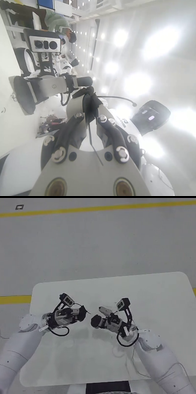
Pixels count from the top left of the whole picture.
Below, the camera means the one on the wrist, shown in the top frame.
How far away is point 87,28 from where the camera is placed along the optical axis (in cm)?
573.6

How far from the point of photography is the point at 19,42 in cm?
202.5

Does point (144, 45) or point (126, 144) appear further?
point (144, 45)

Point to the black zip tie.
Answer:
(90,139)

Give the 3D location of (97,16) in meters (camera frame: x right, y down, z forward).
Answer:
(-0.073, -5.027, 5.041)

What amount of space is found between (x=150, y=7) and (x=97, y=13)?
2960 mm

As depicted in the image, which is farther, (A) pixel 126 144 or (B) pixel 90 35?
(B) pixel 90 35

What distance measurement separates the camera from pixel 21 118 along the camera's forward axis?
73.58 inches

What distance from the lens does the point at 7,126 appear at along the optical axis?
1412mm

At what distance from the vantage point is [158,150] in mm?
3032

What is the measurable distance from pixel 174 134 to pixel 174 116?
1.766 ft

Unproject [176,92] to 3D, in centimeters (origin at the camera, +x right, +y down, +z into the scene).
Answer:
(225.3, -16.7, 253.4)

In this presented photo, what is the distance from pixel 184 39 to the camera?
7.714 feet

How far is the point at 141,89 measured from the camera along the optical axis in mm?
3421

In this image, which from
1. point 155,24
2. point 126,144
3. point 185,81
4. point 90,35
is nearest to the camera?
point 126,144

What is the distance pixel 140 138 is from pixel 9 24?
300.4cm

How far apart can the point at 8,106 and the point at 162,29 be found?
15.071 ft

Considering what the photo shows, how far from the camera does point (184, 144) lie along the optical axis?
2.476 meters
